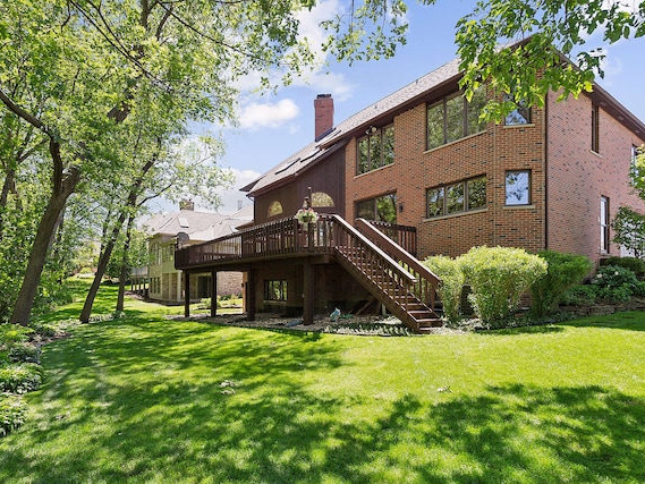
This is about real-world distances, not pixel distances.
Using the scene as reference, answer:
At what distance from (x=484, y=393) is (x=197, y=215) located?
41.6 metres

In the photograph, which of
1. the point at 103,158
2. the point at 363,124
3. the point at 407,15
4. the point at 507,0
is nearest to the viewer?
the point at 507,0

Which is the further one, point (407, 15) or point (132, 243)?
point (132, 243)

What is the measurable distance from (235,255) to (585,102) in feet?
44.1

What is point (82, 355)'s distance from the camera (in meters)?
9.43

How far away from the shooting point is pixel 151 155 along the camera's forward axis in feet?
68.8

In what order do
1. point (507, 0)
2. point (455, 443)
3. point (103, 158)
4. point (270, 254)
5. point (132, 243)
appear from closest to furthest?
point (455, 443), point (507, 0), point (103, 158), point (270, 254), point (132, 243)

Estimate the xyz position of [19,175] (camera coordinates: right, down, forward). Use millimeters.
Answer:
(-12027, -2657, 16001)

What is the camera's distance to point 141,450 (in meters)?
3.83

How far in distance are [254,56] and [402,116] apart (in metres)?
7.56

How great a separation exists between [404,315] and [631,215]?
1084cm

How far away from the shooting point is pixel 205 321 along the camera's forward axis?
16.4 meters

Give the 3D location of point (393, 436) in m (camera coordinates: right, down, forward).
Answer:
(0.67, 1.83, 3.85)

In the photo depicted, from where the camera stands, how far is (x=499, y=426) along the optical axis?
394 cm

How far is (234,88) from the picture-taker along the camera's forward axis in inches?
605

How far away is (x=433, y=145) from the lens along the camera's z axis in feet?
46.8

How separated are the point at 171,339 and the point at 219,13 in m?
9.07

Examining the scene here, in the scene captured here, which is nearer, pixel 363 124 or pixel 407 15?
pixel 407 15

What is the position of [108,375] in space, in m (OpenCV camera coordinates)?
(-3.74, 2.33, 7.05)

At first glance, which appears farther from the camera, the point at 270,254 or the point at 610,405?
the point at 270,254

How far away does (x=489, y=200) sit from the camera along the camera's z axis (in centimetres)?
1223

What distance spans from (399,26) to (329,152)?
1052cm

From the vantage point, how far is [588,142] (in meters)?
14.2
